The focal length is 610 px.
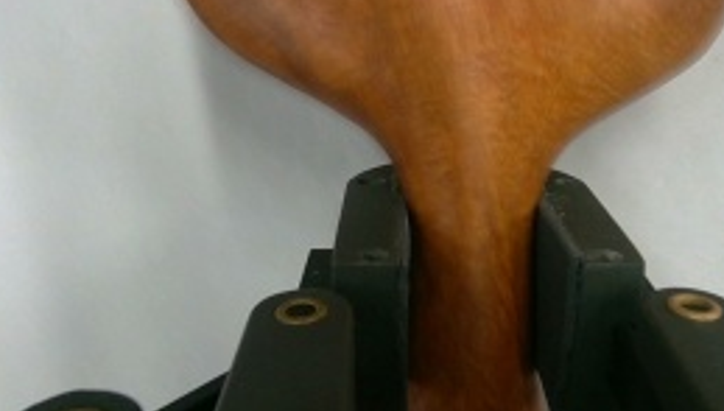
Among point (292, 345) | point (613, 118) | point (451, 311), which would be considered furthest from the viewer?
point (613, 118)

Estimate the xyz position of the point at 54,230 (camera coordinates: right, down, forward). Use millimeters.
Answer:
(-57, 5, 119)

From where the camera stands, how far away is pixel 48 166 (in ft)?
0.398

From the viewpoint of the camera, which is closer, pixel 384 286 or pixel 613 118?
pixel 384 286

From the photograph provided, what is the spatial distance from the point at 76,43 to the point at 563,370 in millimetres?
108

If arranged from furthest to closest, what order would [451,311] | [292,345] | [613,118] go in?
[613,118] > [451,311] > [292,345]

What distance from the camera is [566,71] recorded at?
0.299 ft

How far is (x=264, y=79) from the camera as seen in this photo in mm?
119

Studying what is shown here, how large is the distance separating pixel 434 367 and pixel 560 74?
48 mm

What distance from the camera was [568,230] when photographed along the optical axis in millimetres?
79

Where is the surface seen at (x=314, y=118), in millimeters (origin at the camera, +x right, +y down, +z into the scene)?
(-9, -16, 117)

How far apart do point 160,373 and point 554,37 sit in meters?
0.089

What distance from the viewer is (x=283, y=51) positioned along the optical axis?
0.097m

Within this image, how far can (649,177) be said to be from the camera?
0.356 feet

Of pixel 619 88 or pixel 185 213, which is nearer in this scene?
pixel 619 88

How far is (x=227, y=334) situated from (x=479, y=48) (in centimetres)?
6.7

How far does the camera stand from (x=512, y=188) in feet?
0.293

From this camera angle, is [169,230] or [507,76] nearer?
[507,76]

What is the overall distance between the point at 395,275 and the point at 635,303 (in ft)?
0.099

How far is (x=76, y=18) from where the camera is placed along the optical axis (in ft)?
0.411

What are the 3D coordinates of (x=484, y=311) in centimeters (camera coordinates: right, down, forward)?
(1.8, 1.6, 8.7)

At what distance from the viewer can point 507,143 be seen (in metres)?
0.090

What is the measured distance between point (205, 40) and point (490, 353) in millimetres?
80
